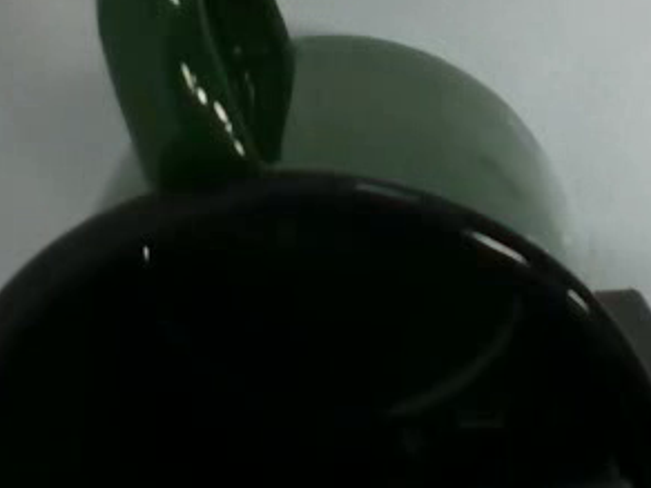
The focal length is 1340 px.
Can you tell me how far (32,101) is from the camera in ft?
0.794

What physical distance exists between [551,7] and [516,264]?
0.099 metres

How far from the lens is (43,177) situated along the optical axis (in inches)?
9.62

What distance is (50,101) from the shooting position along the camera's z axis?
242mm

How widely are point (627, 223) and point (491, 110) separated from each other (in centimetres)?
3.6

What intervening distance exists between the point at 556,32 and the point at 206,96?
0.112 m

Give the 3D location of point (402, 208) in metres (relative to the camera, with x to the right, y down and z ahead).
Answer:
(0.008, -0.004, 0.145)

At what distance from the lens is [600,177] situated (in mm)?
240

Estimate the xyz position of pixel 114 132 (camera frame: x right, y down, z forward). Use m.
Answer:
(-0.038, -0.020, 0.242)

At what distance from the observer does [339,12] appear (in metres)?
0.237

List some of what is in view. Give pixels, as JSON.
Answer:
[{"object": "green mug", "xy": [418, 114]}]

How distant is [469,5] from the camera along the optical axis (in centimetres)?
23.6

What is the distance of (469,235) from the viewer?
0.482 feet

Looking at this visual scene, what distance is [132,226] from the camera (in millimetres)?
142
